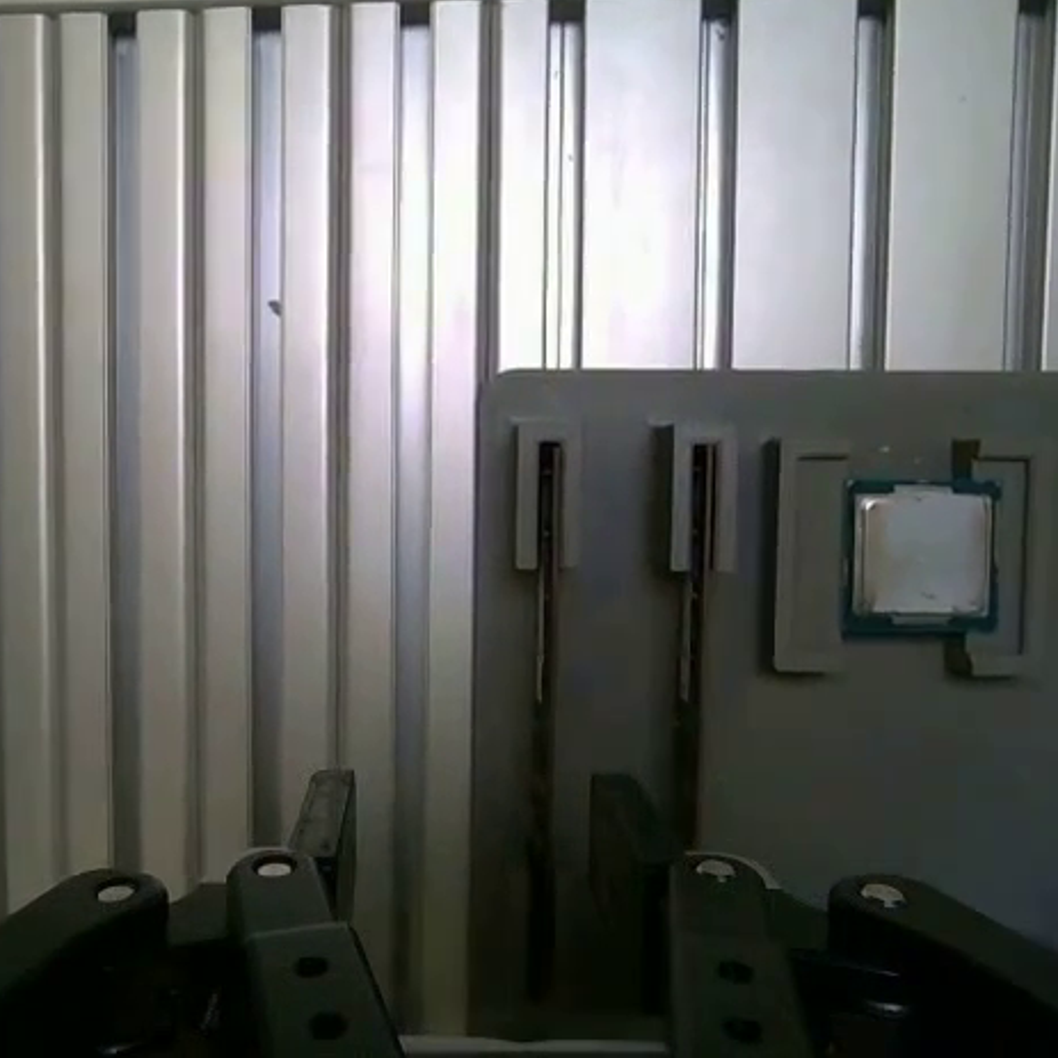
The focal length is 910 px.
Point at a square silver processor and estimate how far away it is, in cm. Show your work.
Pixel: (924, 538)
Opposite edges: (853, 552), (990, 552)
Size in pixels = 990 - 853 = 137 px
True size ~ 3.3 cm
Depth = focal length * true size / size in pixels = 910 * 3.3 / 137 = 21.9 cm
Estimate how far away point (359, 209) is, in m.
0.241
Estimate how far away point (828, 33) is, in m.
0.230
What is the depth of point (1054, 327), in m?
0.229
